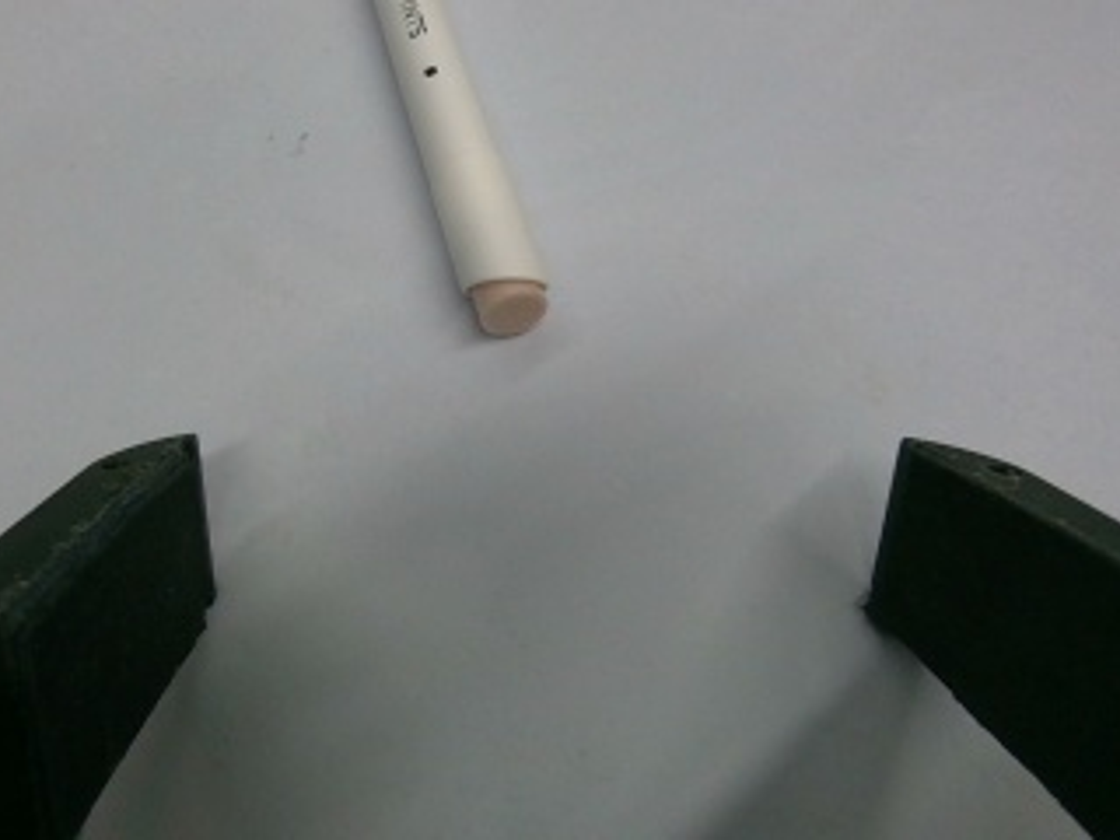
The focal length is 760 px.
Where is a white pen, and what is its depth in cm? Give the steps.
Pixel: (488, 239)
Edges: (429, 174), (495, 150)
Apparent size = √((495 - 429)² + (174 - 150)²) = 70 px
Physical size ≈ 1.1 cm
Distance from the camera = focal length · physical size / apparent size = 760 · 1.1 / 70 = 11.9 cm
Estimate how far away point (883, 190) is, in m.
0.13
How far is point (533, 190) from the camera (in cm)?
13.3
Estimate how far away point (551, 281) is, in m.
0.12
